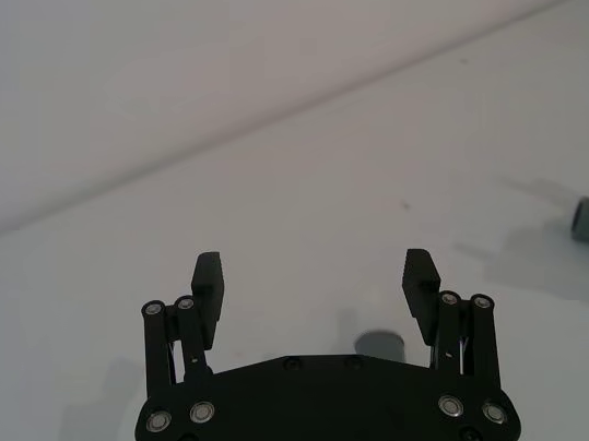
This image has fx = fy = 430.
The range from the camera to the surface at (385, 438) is 0.087 m.
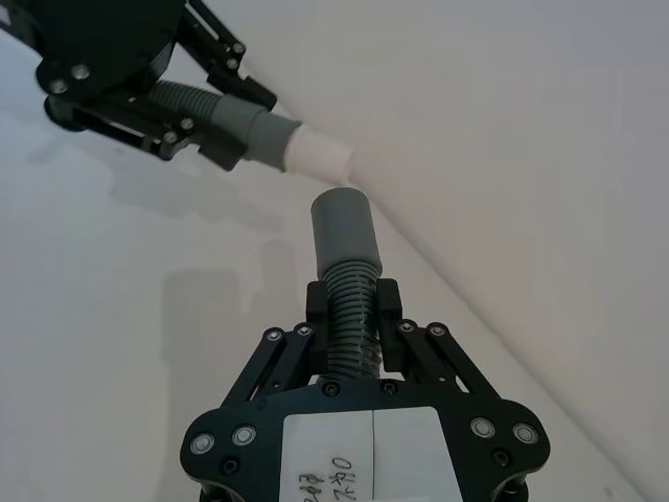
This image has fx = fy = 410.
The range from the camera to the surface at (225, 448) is 0.100 m.
